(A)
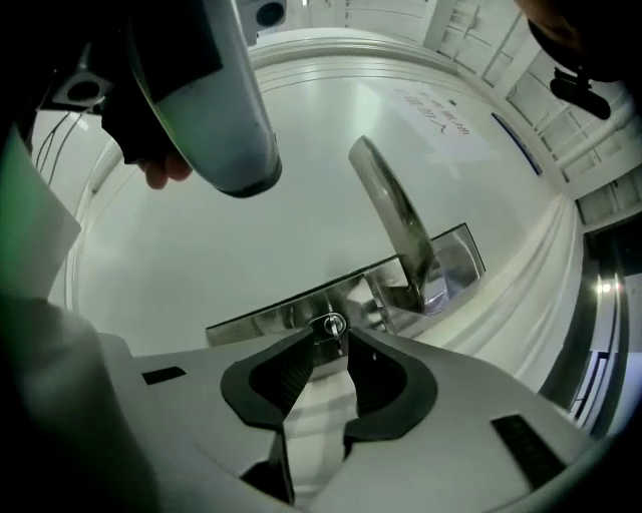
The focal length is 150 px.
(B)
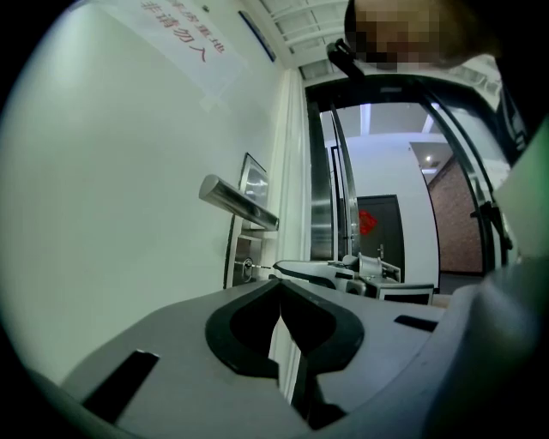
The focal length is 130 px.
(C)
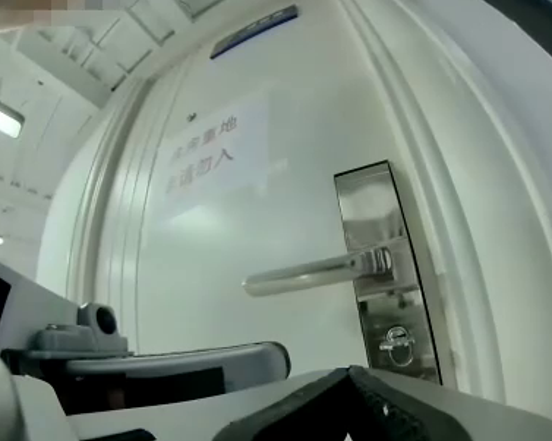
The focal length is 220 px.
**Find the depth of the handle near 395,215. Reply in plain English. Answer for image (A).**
The camera is 8.7 centimetres from the handle near 395,215.

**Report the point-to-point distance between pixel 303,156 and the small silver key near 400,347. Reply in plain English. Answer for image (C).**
My estimate is 27.0 centimetres.

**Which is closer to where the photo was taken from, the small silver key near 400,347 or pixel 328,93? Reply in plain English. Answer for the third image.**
Pretty sure it's the small silver key near 400,347.

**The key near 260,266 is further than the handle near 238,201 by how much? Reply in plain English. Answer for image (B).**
11.6 centimetres farther.

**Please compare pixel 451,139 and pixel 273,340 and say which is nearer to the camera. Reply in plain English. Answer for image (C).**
Pixel 451,139, I think.

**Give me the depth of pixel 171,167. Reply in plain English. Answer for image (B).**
I'd estimate 11.5 centimetres.

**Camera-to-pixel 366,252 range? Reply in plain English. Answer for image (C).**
Around 15.6 centimetres.

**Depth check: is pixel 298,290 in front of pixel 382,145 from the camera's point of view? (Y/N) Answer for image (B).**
Y

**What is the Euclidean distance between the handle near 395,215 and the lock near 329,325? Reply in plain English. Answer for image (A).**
approx 10.0 centimetres

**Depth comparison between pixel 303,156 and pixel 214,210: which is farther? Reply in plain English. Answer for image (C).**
It's pixel 214,210.

